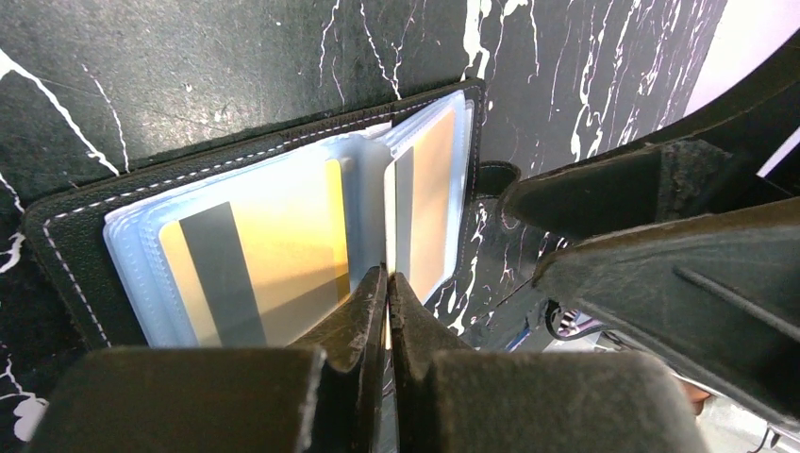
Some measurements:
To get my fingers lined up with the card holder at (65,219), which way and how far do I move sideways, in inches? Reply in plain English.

Seen from the wrist camera, the card holder at (65,219) is offset from the fingertips by 2.5 in to the left.

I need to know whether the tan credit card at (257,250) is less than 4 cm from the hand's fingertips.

No

